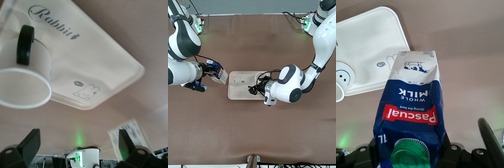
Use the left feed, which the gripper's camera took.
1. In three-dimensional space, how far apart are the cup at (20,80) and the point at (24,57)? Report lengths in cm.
8.3 centimetres
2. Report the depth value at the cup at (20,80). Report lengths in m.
0.246 metres
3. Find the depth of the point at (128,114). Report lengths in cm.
50.5 centimetres
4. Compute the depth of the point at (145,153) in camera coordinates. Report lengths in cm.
10.1 centimetres
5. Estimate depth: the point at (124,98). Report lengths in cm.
41.8 centimetres
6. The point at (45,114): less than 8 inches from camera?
No
